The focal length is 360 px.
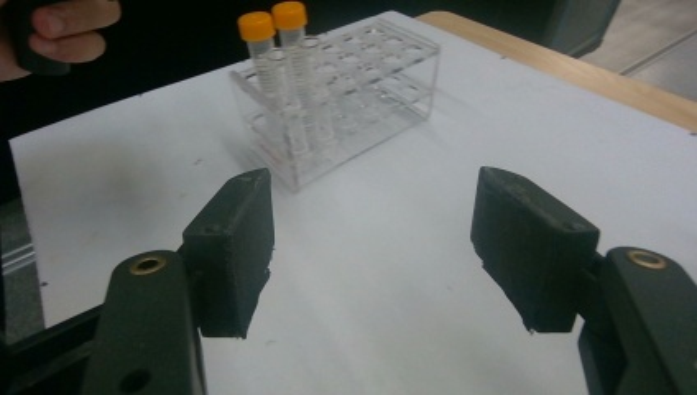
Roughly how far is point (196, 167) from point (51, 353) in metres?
0.27

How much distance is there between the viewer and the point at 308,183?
0.29m

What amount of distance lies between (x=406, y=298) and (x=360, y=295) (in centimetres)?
2.8

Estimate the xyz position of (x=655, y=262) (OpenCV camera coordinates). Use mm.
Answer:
(58, 12, 67)

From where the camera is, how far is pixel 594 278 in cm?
7.1

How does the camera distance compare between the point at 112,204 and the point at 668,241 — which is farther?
the point at 112,204

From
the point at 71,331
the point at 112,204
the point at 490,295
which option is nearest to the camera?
the point at 71,331

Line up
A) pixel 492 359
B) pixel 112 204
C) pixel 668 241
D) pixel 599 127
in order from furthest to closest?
pixel 599 127
pixel 112 204
pixel 668 241
pixel 492 359

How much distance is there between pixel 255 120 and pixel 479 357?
0.23 m

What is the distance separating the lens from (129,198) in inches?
11.30

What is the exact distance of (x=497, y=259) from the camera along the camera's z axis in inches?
3.61

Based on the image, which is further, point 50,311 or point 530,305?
point 50,311

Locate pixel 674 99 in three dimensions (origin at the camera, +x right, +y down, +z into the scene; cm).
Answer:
(35.3, -10.6, 38.4)

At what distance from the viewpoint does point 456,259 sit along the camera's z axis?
0.24 meters

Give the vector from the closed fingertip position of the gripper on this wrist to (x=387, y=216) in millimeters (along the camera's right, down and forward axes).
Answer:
(20, 7, 151)

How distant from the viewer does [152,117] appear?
0.36 metres

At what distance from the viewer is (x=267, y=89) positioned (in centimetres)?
25.3

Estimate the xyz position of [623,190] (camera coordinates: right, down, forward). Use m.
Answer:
(0.212, -0.006, 0.272)

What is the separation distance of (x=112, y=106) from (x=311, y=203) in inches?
10.49

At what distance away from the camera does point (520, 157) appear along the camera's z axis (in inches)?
11.93

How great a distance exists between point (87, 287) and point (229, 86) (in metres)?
0.25

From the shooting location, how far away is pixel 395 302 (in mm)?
218

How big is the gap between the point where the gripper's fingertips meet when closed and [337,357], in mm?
119

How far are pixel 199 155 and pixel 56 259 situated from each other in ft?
0.42

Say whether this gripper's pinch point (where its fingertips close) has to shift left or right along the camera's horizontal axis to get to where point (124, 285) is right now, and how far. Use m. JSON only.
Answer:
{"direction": "left", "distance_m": 0.049}

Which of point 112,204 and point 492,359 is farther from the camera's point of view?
point 112,204

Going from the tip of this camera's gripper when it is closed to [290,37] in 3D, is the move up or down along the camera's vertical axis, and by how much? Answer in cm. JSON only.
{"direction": "up", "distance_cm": 11.3}
